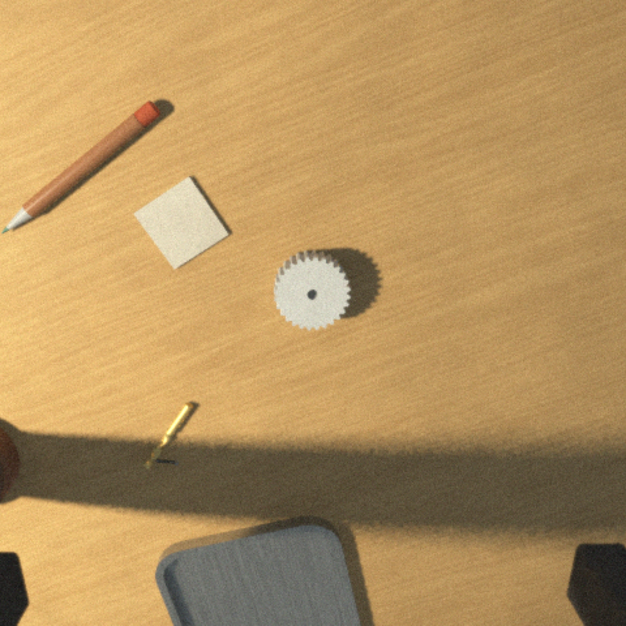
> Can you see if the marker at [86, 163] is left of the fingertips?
Yes.
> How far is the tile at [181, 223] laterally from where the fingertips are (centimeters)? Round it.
About 8 centimeters left, I think.
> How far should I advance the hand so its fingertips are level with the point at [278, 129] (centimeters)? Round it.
Around 31 centimeters forward.
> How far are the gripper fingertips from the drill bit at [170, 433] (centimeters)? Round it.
About 35 centimeters straight-line.
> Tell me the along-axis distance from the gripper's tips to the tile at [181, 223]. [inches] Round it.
Around 12 inches forward.
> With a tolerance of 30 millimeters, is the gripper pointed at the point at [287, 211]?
Yes.
